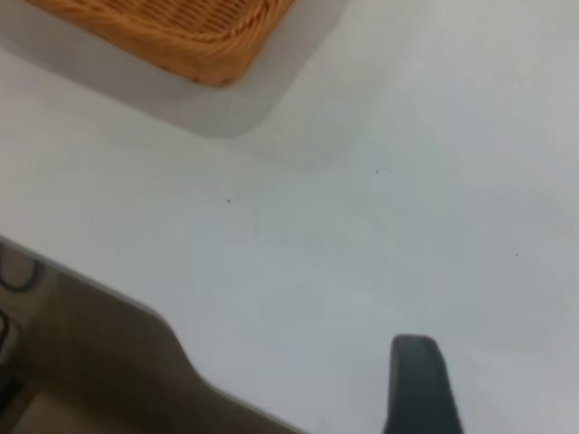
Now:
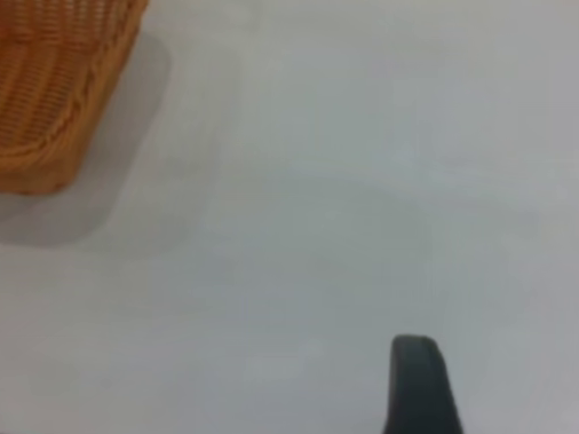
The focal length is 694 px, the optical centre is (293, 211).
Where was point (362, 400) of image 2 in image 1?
[465, 366]
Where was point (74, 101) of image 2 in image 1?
[265, 0]
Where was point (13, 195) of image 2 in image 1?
[182, 79]
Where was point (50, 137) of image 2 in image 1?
[235, 32]
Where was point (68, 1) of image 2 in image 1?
out of view
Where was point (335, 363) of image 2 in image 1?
[448, 323]
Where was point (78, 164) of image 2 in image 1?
[248, 64]
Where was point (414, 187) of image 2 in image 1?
[578, 170]
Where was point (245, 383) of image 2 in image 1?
[354, 315]
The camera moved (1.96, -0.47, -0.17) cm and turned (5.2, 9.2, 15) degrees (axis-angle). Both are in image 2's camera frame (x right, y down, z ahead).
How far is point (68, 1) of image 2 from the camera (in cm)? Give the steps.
In image 1: out of view, so can't triangulate
Estimated depth ≈ 51.1 cm
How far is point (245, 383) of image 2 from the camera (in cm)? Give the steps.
In image 1: (354, 315)
Lens distortion: small
Without the rotation = (354, 315) rotated by (-5.2, -9.2, -15) degrees = (277, 374)
Parallax in x = 277 - 245 = 32 px
Pixels from centre = 277 - 293 = -16 px
Depth = (focal length * move right - pixels from centre * move ahead) / parallax = (694 * 1.96 - (-16) * (-0.17)) / 32 = (1360.24 - 2.72) / 32 = 1357.52 / 32 = 42.4 cm
